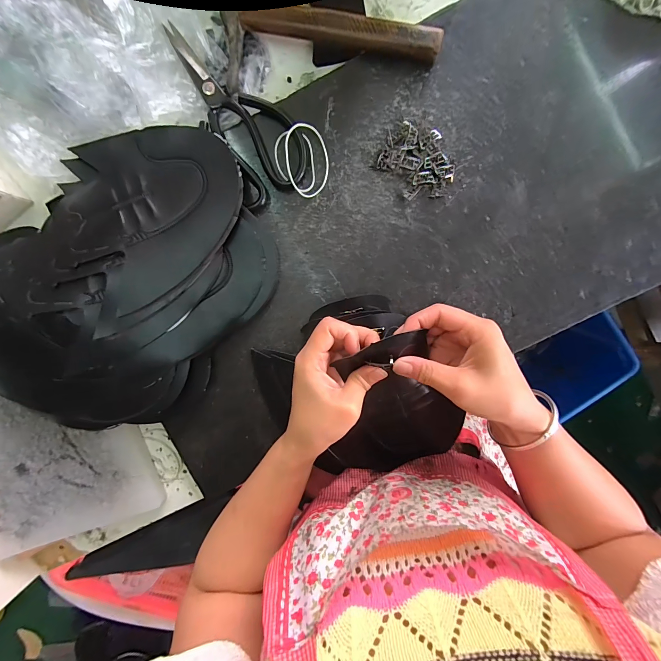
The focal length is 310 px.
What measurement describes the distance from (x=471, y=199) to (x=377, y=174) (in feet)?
0.336

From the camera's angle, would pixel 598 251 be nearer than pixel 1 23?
No

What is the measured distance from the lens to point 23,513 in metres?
0.346

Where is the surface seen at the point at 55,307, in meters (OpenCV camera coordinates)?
(-0.235, -0.020, 0.262)

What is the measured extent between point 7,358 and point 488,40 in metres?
0.544

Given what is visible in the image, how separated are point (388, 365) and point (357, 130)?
0.242m

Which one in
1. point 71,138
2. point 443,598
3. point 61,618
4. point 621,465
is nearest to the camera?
point 443,598

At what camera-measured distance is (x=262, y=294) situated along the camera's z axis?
0.323 meters

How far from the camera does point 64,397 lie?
0.285 m

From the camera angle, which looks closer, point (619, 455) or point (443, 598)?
point (443, 598)

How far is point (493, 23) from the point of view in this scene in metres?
0.298

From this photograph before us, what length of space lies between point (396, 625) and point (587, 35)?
529mm

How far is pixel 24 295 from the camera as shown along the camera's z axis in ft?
0.856

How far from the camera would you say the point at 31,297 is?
0.259 m

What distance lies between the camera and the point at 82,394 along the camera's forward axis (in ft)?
0.936

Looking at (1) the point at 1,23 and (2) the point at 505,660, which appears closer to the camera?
(2) the point at 505,660

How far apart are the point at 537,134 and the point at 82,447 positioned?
0.587 m

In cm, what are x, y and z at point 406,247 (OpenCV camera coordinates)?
(8.1, -8.8, 32.4)

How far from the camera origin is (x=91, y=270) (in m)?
0.272

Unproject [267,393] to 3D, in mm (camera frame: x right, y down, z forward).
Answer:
(-70, 71, 343)

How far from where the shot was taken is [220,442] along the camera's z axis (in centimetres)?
35.0

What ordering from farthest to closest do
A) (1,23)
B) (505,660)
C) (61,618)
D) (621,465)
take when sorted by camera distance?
(61,618) > (621,465) > (1,23) > (505,660)

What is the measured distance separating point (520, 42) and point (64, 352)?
522 mm
